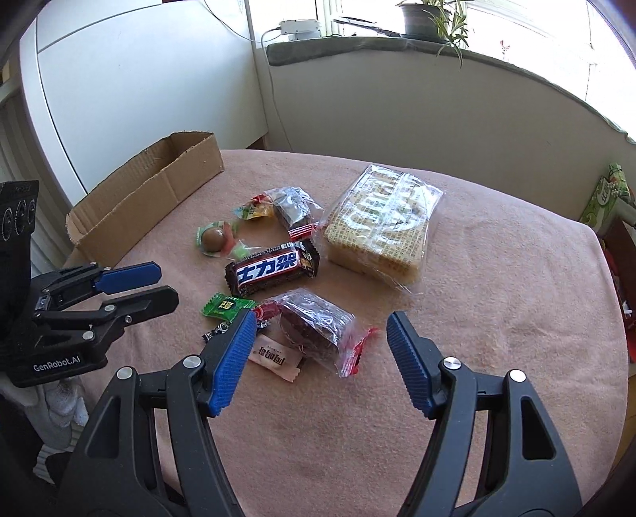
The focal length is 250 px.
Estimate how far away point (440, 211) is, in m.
0.238
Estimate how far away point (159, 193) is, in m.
0.263
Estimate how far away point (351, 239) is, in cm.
18.0
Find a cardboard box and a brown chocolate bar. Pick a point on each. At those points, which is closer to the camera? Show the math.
Cardboard box: at (124, 207), depth ≈ 22.1 cm
Brown chocolate bar: at (283, 263), depth ≈ 19.4 cm
Compare the depths: 19.4 < 22.1
Closer to the camera: brown chocolate bar
